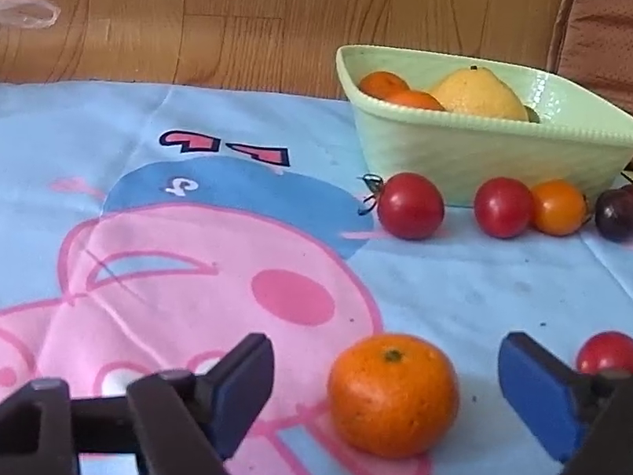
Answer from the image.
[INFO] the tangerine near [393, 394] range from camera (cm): 14.7
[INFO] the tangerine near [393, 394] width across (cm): 3.6
